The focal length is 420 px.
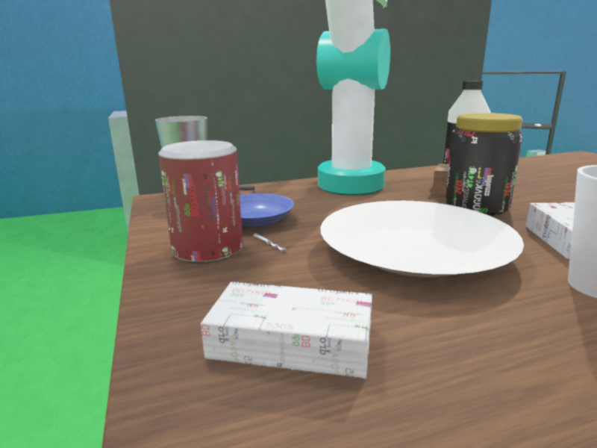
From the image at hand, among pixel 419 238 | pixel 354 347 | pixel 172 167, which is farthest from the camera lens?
pixel 419 238

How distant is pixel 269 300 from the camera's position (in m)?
0.296

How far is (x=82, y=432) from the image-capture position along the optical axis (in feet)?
4.266

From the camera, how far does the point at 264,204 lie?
56.1 cm

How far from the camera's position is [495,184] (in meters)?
0.514

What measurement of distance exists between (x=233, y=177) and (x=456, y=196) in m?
0.296

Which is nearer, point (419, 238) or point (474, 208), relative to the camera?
point (419, 238)

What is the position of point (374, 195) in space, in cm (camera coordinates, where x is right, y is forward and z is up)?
(11.2, 62.7, 4.3)

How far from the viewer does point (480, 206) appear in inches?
20.70

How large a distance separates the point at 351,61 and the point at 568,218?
12.83 inches

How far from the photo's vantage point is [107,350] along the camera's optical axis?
1.677 metres

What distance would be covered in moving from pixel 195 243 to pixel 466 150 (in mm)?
340

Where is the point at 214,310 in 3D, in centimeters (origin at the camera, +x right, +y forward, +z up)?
(-5.6, 28.4, -5.8)

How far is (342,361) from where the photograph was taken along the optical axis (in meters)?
0.260

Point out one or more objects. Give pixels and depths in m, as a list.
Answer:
- jar (483, 162): 0.508 m
- plate (422, 237): 0.461 m
- can (202, 200): 0.392 m

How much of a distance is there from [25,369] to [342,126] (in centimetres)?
160.2

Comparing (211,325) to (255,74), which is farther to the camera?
(255,74)

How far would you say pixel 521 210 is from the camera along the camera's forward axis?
1.816 ft
